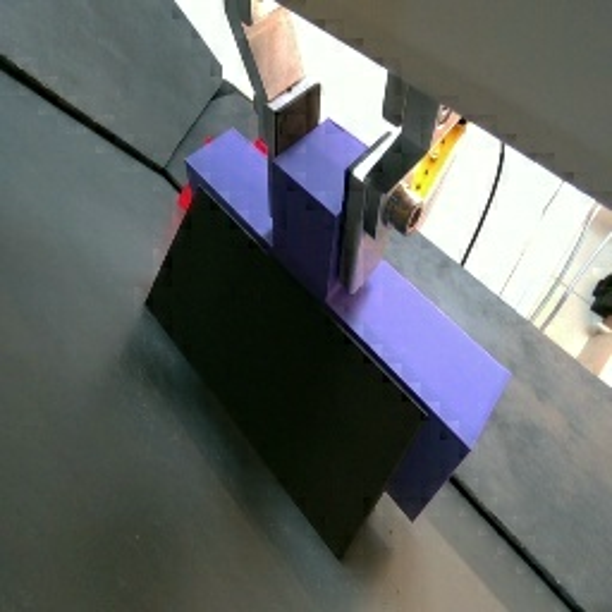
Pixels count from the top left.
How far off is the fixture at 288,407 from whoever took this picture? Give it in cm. 14.2
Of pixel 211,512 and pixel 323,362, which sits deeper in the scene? pixel 323,362
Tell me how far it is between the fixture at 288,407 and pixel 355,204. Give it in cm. 6.2
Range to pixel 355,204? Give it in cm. 11.4
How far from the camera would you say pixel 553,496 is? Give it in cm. 32.2
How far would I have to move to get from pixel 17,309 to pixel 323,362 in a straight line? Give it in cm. 9.8
